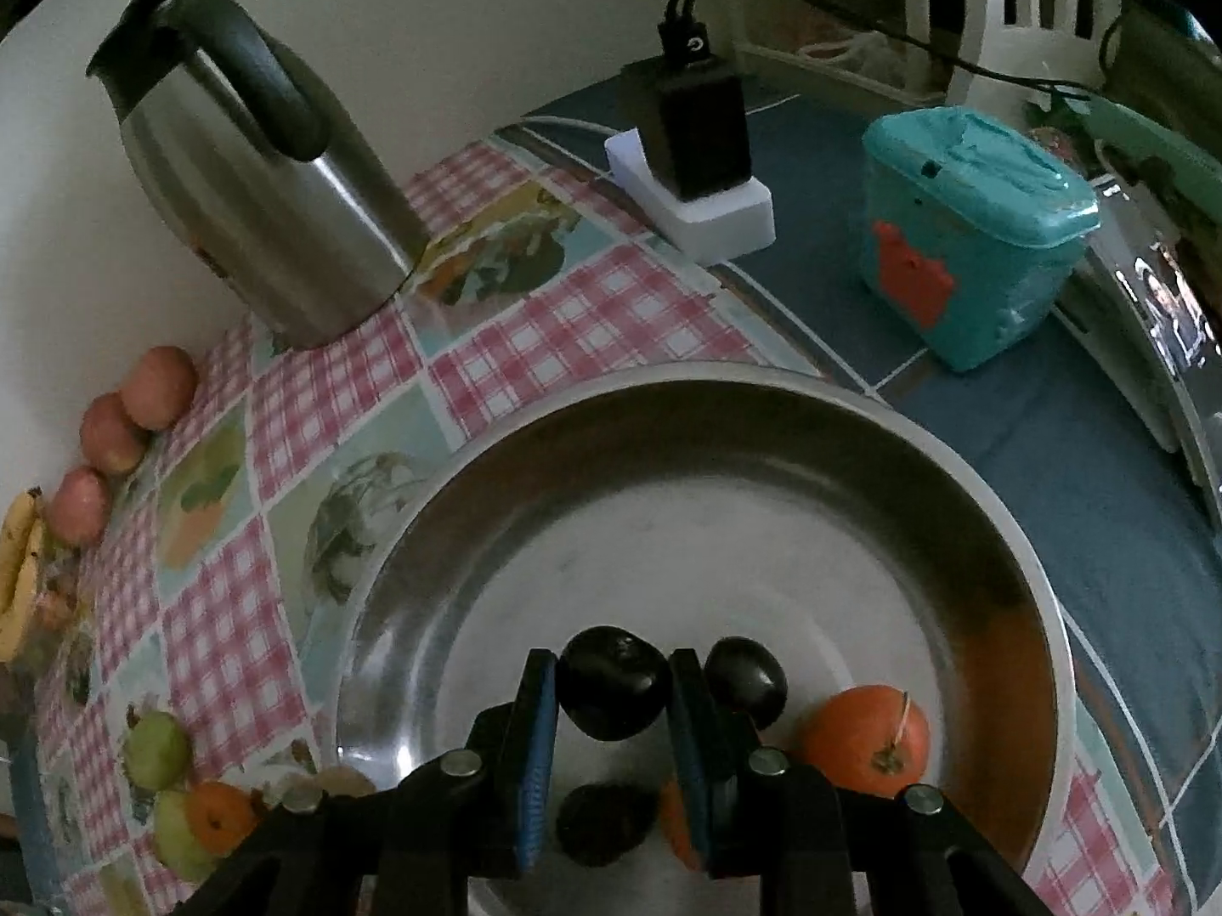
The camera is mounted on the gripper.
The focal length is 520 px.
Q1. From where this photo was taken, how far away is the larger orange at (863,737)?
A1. 11.4 centimetres

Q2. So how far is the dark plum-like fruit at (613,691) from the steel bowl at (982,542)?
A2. 11.4 centimetres

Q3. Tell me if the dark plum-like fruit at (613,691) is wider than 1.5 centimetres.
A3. yep

